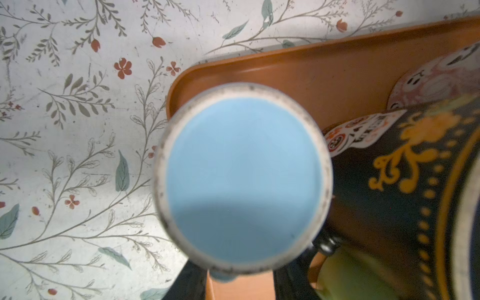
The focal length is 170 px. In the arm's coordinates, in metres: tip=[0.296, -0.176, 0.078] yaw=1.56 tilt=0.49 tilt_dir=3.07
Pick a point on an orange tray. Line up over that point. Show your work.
Orange tray: at (338, 73)
Where the gripper would land: (236, 209)
Error right in the picture ≈ 0.097 m
Error up in the picture ≈ 0.120 m
Picture right, in the arm's axes = (cos(yaw), sin(yaw)) = (cos(1.56), sin(1.56)) = (0.011, 1.000)
Picture up, in the arm's axes = (-sin(yaw), cos(yaw)) = (-1.000, 0.011)
Move = error right × picture right + error up × picture up = 0.097 × (0.011, 1.000) + 0.120 × (-1.000, 0.011) = (-0.119, 0.098) m
Goal = tip + move = (0.296, -0.176) + (-0.119, 0.098) = (0.177, -0.078) m
Length of the move = √((-0.119)² + 0.098²) = 0.154 m
Already lined up (within 0.02 m)? 0.154 ≥ 0.02, so no
